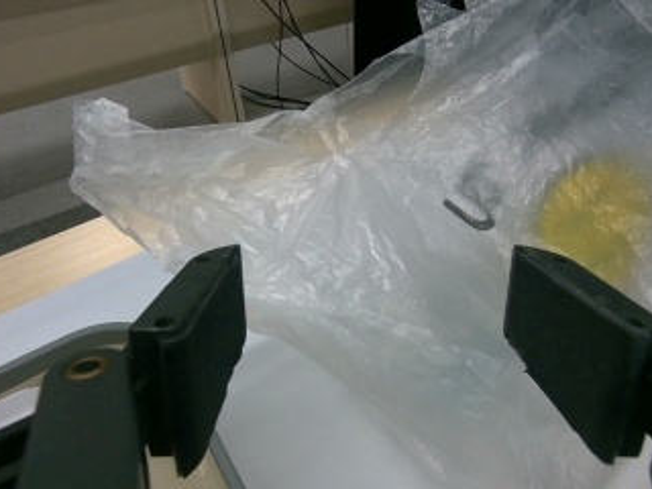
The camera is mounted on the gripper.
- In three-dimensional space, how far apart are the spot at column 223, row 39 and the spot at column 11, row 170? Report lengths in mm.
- 965 mm
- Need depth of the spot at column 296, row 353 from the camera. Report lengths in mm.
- 286 mm
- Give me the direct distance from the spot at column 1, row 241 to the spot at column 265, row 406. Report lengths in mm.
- 1527 mm
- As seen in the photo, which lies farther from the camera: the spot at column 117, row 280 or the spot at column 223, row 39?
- The spot at column 223, row 39
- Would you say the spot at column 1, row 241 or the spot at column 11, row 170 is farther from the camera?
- The spot at column 11, row 170
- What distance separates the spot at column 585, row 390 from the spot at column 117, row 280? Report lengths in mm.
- 331 mm
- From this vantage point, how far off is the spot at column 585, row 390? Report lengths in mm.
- 77 mm
